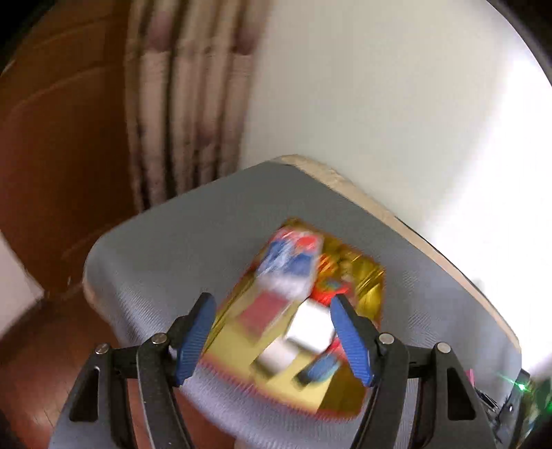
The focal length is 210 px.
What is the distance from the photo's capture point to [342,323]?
94mm

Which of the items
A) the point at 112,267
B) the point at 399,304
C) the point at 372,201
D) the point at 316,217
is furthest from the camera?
the point at 372,201

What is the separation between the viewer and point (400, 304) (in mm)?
353

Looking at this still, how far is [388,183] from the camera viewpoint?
511 mm

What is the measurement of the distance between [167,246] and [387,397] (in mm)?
326

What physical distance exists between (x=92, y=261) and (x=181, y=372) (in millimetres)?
351

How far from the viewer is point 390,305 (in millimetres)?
343

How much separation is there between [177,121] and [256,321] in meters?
0.59

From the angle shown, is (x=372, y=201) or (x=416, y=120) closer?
(x=416, y=120)

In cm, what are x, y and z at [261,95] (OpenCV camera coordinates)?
(-3.7, -45.5, 57.6)

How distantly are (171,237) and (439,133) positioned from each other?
0.62 metres

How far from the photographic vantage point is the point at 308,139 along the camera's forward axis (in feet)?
1.91

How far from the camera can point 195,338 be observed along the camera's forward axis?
78 millimetres

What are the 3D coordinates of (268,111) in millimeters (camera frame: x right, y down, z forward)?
(-14, -403, 596)

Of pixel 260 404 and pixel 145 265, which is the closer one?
pixel 260 404

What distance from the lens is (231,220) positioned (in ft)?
1.23

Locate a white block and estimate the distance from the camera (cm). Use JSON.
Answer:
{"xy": [310, 326], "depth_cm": 23.2}

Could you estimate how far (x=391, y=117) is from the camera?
409 mm
